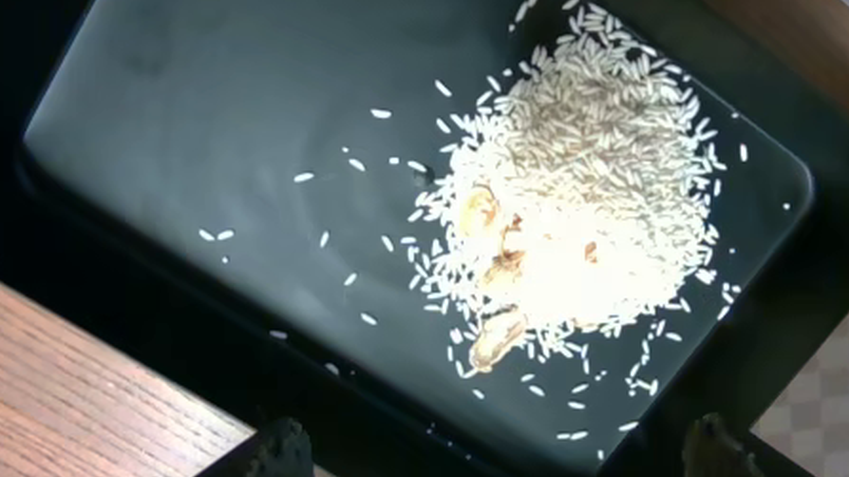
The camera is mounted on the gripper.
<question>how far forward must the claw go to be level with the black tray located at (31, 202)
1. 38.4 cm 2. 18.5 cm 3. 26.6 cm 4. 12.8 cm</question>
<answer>4.</answer>
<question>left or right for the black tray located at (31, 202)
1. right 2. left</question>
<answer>2.</answer>
